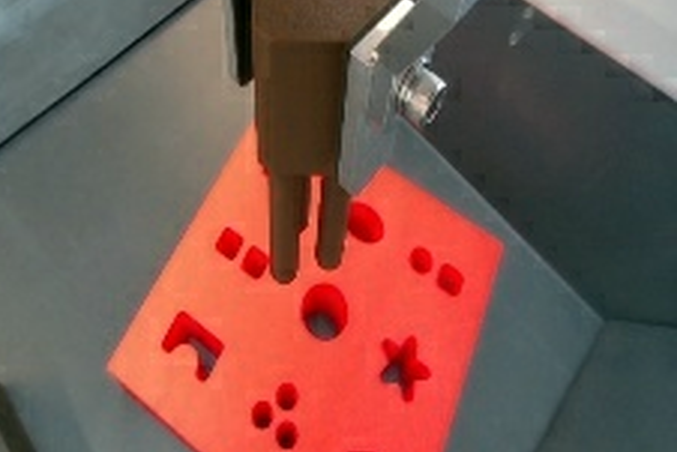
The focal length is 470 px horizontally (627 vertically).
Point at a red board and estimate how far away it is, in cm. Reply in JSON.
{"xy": [339, 438], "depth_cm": 32.9}
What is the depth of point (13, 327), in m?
0.40
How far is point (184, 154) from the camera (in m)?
0.47
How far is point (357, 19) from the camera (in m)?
0.11
